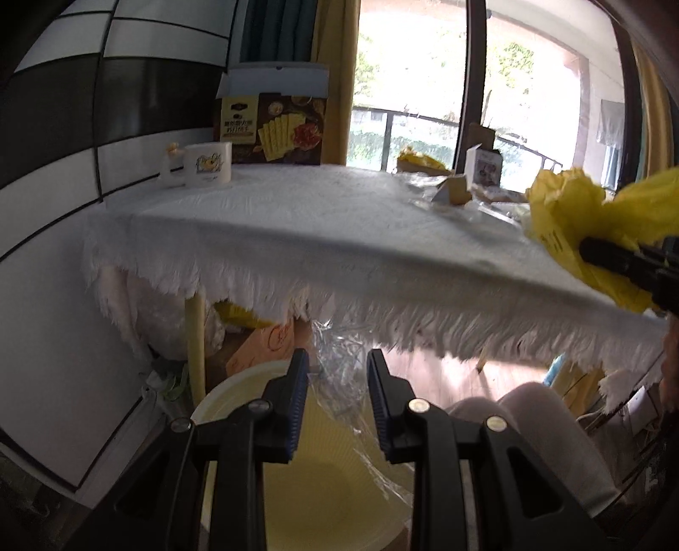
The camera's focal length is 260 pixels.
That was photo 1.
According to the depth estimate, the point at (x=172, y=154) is 367 mm from the camera.
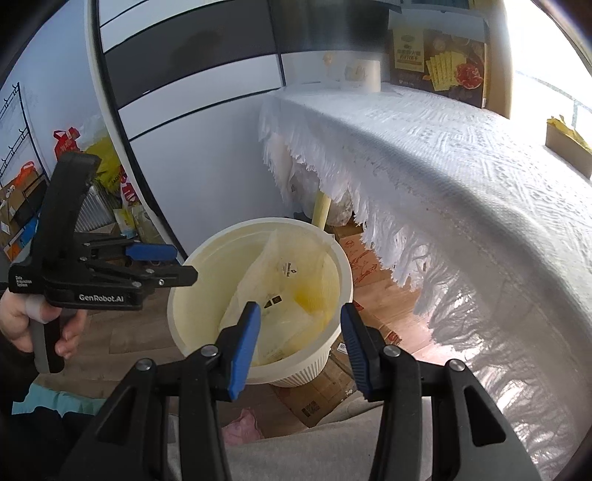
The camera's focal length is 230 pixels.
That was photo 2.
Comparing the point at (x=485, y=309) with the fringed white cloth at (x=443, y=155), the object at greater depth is the fringed white cloth at (x=443, y=155).
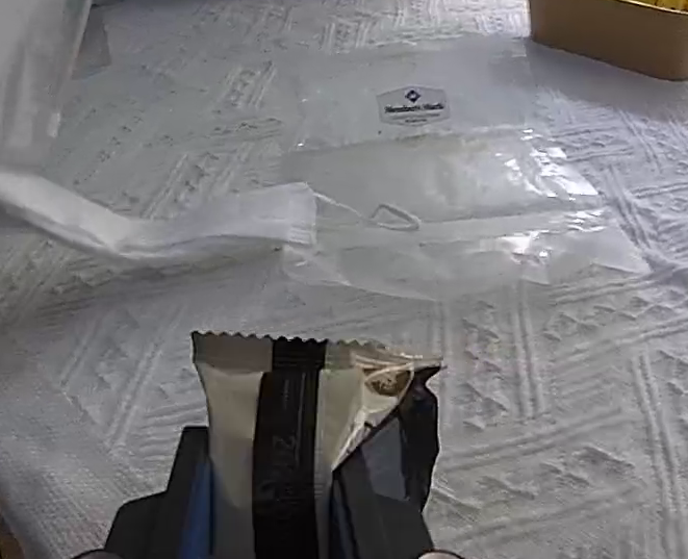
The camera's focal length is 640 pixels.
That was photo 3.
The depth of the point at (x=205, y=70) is 480 mm.
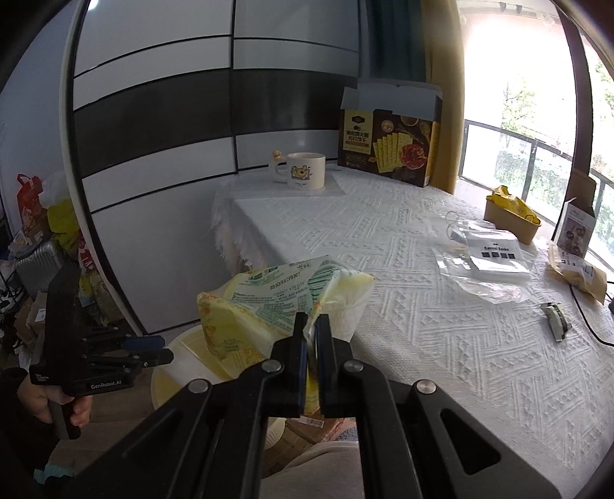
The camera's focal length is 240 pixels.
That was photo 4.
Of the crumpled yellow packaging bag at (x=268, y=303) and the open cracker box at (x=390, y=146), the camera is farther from the open cracker box.
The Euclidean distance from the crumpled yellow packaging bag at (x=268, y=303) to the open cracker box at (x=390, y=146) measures 699 mm.
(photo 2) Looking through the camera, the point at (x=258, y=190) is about 850 mm away.
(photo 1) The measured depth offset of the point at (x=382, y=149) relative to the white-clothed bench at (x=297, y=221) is 1893 mm.
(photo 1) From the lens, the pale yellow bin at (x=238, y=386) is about 260 mm away.
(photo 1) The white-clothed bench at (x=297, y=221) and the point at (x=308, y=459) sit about 298 mm from each other.
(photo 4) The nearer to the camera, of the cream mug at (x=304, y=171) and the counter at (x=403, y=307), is the counter.
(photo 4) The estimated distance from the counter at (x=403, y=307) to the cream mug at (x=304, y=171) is 413 mm.
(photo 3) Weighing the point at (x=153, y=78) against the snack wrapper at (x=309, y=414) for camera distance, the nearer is the snack wrapper at (x=309, y=414).
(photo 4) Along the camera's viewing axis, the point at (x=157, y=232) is 697 mm out.
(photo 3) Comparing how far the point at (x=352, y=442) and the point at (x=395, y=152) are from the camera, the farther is the point at (x=395, y=152).
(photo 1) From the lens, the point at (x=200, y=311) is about 482 mm away.
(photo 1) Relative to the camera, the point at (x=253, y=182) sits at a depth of 459 mm.
